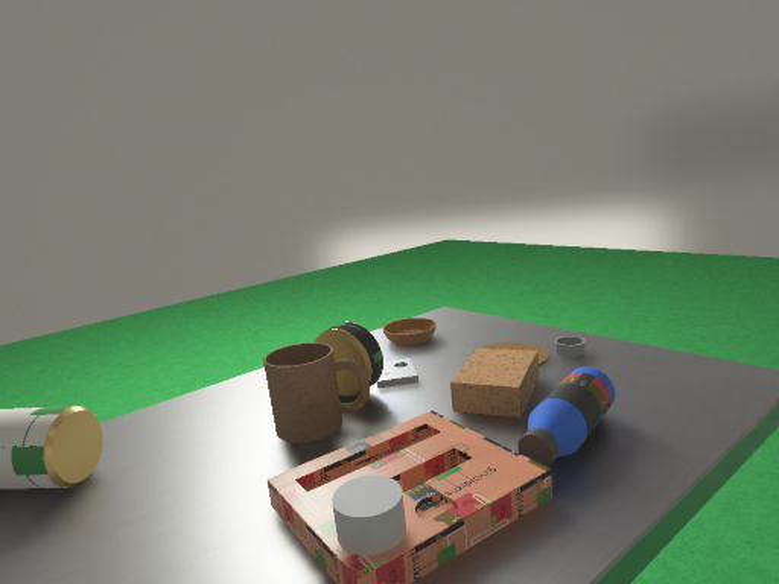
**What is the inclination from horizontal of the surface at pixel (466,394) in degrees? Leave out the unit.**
90

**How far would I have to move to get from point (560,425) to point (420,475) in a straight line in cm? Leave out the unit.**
12

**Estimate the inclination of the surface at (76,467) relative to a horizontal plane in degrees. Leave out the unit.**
90

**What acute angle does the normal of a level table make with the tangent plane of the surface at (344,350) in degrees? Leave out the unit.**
0

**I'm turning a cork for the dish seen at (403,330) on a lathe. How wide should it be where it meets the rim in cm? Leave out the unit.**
8

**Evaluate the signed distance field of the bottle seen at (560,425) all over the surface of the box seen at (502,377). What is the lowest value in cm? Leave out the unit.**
3

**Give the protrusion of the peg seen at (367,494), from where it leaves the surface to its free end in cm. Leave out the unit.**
3

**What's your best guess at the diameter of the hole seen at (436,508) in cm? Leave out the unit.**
3

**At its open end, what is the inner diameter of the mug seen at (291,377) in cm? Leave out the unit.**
7

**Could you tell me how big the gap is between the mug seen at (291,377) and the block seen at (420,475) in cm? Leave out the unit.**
6

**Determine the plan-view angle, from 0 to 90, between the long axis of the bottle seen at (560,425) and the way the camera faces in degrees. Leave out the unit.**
39

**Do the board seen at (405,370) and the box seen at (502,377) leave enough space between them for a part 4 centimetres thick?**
yes

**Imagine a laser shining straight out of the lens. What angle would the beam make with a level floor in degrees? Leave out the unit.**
13

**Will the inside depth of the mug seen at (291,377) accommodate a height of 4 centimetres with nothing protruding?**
yes

